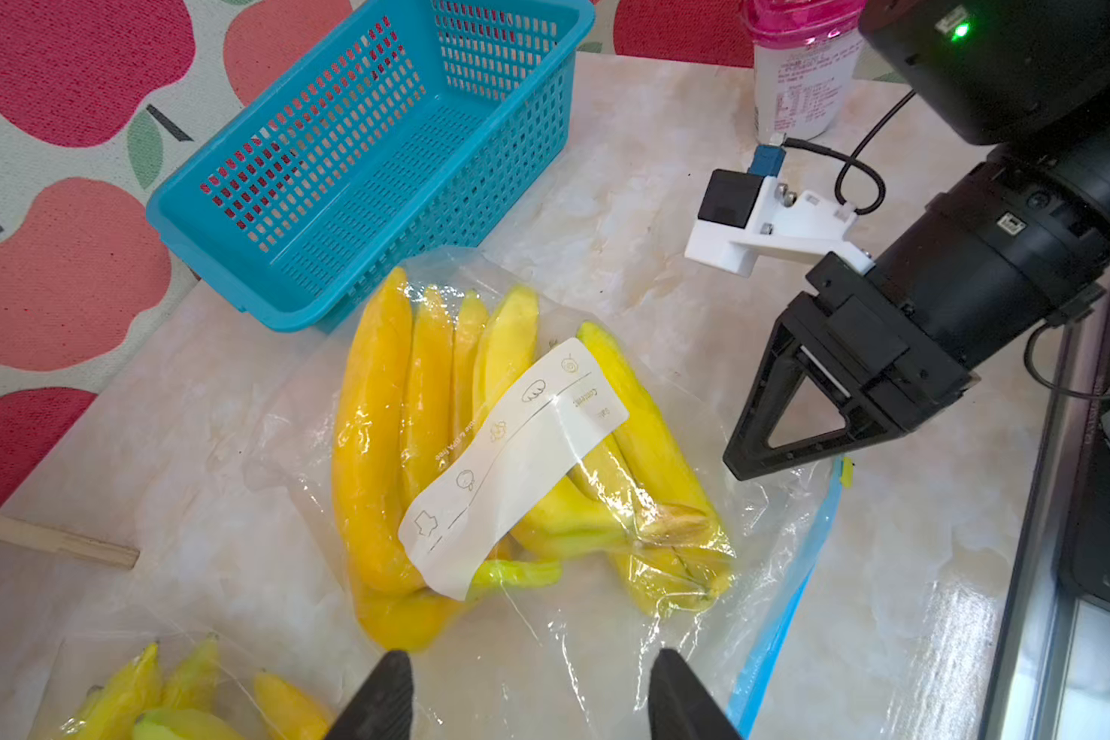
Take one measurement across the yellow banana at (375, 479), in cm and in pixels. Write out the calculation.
Physical size ≈ 15.5 cm
Endpoints: (367, 304), (381, 592)
Size in the image = √((381 − 367)² + (592 − 304)²) = 288 px
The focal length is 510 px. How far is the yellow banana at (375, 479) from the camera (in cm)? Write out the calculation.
Depth = focal length × physical size / size in the image = 510 × 15.5 / 288 = 27.4 cm
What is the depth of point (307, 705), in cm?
29.4
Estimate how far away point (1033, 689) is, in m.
0.240
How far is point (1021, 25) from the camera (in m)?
0.136
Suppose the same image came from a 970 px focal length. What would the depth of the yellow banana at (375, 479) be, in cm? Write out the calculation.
Depth = focal length × physical size / size in the image = 970 × 15.5 / 288 = 52.2 cm
